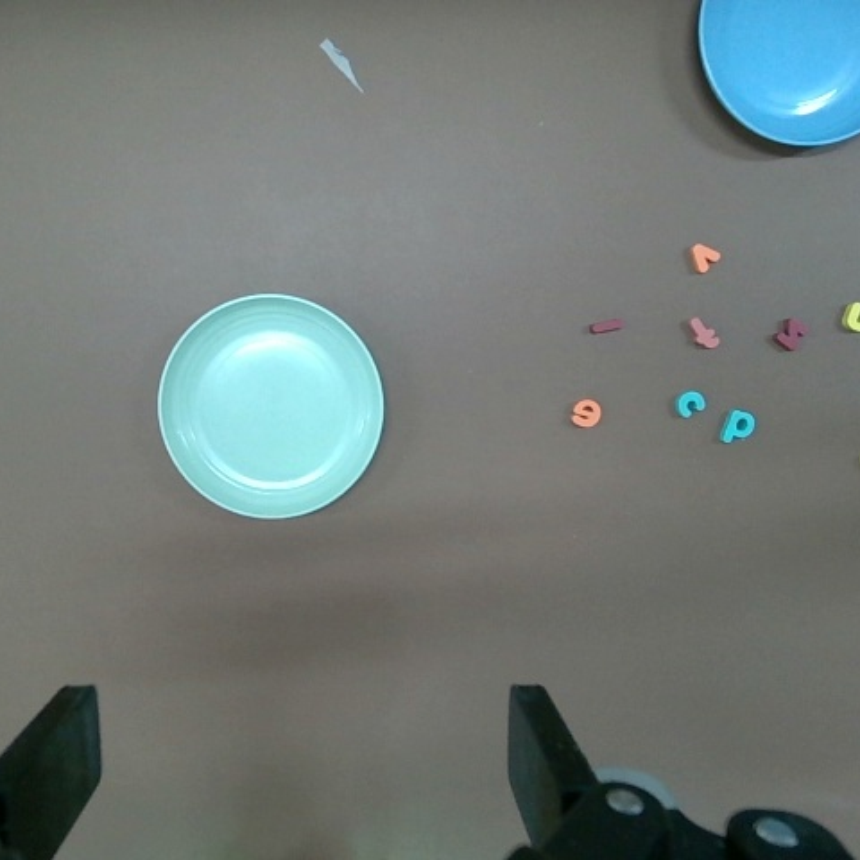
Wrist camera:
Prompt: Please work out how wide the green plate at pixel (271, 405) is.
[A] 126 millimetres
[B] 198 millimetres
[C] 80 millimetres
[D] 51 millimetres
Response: [B] 198 millimetres

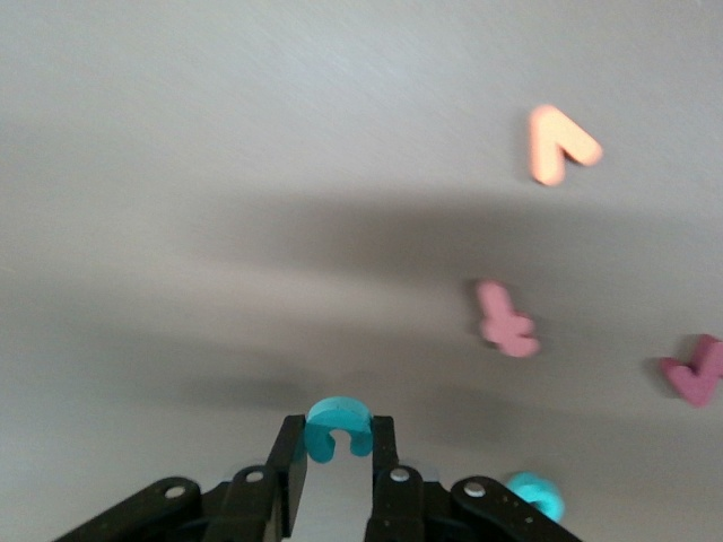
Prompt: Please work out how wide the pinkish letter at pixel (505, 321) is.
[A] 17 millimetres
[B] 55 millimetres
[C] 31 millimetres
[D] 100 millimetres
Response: [A] 17 millimetres

